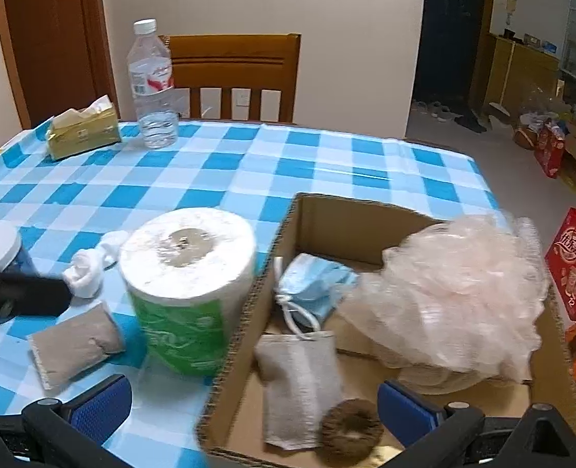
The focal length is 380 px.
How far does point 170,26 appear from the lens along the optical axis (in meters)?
1.94

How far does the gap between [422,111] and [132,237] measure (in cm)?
341.0

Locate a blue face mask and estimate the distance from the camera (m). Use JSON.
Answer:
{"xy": [315, 284], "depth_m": 0.310}

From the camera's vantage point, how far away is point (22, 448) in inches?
2.60

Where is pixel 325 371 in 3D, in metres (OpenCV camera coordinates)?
(0.029, 0.101, 0.270)

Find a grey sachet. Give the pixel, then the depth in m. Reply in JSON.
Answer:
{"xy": [300, 376], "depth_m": 0.259}

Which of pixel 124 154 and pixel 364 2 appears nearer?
pixel 124 154

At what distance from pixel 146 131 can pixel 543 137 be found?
127.78 inches

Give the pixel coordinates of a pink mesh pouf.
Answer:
(459, 289)

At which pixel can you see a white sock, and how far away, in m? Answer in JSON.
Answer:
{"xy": [90, 268], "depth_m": 0.343}

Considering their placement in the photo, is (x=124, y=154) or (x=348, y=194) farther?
(x=124, y=154)

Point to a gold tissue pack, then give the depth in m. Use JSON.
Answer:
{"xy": [81, 133], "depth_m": 0.605}

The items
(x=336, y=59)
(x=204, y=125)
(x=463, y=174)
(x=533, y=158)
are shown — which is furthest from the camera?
(x=533, y=158)

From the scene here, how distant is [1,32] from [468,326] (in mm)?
1855

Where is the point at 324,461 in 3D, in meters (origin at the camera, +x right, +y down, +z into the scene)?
(0.028, 0.155, 0.230)

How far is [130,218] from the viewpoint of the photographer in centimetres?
46.3

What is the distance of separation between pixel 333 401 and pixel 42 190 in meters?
0.55

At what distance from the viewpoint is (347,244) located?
38.7 cm

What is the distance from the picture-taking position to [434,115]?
3.16 metres

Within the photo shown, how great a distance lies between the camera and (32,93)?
1.95m

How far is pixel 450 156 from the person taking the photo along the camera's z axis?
662 millimetres

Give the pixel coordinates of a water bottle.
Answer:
(153, 84)

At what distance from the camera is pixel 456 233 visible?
0.26 metres
